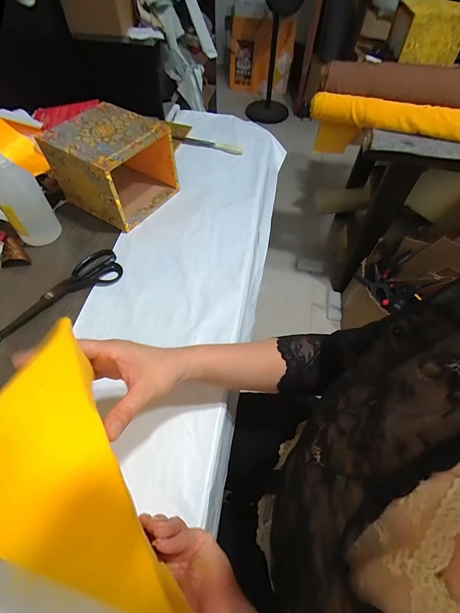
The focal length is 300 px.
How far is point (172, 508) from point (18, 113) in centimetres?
93.7

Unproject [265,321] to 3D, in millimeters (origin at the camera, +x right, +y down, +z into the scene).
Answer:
(159, 67, 1342)

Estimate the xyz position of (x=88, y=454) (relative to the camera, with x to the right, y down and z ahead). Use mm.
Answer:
(-88, 92, 186)

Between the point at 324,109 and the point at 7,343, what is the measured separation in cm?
98.9

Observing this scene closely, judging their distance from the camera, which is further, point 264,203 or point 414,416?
point 264,203

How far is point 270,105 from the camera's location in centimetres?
238.3

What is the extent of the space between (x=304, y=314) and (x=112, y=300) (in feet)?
3.326

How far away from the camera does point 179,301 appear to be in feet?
1.706

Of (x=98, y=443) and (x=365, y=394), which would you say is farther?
(x=365, y=394)

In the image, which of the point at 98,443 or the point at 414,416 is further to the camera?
the point at 414,416

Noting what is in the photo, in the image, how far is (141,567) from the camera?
177 mm

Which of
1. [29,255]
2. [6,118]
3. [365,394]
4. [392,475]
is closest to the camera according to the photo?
[392,475]

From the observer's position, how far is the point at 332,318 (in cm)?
135.0

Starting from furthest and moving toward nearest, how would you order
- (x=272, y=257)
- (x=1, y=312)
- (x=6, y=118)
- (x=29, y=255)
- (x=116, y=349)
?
(x=272, y=257)
(x=6, y=118)
(x=29, y=255)
(x=1, y=312)
(x=116, y=349)

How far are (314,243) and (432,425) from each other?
5.035ft

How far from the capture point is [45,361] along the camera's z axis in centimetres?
20.0

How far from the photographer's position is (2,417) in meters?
0.178

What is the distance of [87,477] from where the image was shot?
0.180 metres

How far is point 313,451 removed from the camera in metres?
0.293

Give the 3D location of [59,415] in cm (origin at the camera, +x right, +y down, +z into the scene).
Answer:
(-10.8, 7.0, 19.0)

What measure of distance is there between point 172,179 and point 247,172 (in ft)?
0.630

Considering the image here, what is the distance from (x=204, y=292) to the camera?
0.535m

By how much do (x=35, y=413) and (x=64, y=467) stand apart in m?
0.037
